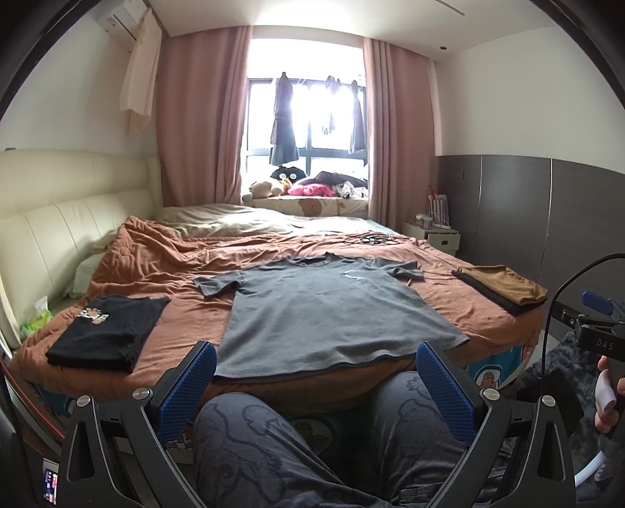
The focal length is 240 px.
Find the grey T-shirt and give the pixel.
332,309
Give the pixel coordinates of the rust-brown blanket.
164,266
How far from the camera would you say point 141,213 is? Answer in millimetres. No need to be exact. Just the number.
1329
